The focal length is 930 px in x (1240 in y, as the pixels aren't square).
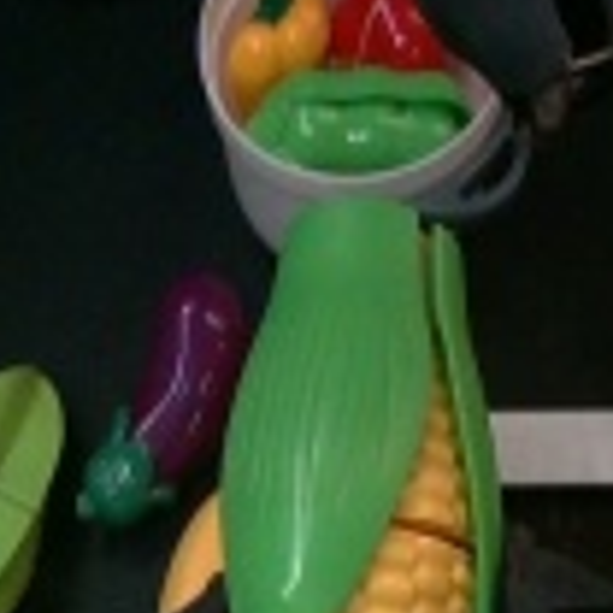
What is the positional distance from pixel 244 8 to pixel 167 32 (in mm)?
76

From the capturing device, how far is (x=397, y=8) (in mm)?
373

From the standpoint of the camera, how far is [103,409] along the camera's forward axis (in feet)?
1.157

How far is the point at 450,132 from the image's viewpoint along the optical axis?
338 millimetres

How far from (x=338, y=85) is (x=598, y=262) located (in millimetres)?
116

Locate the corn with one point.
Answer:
(362, 580)

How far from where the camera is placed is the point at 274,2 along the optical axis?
37.3cm

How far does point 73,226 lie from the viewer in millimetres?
395

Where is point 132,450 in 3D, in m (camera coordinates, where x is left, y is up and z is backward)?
(0.059, -0.037, -0.314)

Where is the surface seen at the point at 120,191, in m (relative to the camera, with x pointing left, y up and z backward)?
(0.078, 0.036, -0.402)

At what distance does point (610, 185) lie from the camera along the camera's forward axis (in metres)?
0.384

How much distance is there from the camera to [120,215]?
1.300 feet

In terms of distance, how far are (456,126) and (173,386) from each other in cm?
12.3

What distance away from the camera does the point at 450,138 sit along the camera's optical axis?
0.337m
